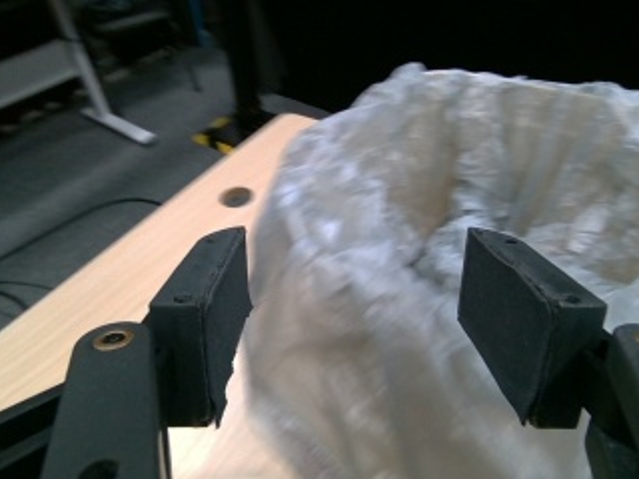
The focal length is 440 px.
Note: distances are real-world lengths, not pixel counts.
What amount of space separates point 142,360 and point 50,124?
2.48m

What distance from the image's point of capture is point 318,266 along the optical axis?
0.503ft

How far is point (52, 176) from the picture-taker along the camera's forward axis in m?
1.79

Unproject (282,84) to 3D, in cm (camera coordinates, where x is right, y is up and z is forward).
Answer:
(-15.7, 66.1, 184.9)

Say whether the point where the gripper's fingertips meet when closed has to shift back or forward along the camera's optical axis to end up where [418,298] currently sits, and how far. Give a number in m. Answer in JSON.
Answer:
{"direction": "forward", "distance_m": 0.035}

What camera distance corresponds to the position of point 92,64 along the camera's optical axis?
6.416 feet

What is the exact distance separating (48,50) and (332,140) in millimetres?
2156

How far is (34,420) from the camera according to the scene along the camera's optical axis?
6.2 cm

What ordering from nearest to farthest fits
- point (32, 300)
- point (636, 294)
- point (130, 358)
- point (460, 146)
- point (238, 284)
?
point (130, 358) → point (238, 284) → point (636, 294) → point (460, 146) → point (32, 300)

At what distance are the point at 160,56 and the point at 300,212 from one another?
2798 mm

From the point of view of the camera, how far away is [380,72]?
1.50m

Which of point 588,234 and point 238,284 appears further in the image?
point 588,234

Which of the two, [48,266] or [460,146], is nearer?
[460,146]

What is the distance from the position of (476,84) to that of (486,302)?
19.2 cm

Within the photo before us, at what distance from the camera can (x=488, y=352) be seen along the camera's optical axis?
9.3cm

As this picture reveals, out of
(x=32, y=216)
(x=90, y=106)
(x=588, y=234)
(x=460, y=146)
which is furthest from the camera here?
(x=90, y=106)

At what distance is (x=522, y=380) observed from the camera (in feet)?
0.26

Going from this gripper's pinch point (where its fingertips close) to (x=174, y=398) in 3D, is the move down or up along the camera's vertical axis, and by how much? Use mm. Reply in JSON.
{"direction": "down", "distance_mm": 20}

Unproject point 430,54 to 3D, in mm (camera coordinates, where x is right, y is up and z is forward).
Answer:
(345, 575, 1344)

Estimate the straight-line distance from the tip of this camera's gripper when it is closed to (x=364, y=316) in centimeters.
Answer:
4.0

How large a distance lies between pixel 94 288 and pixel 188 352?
1.756ft

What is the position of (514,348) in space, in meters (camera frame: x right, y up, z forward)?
(0.037, -0.021, 0.083)

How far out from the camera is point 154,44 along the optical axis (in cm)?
251.5

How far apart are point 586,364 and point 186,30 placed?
268.5 cm

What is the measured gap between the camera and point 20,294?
135.2cm

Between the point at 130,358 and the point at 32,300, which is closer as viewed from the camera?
the point at 130,358

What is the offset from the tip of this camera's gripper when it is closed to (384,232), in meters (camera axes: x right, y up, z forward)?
(0.019, 0.011, 0.076)
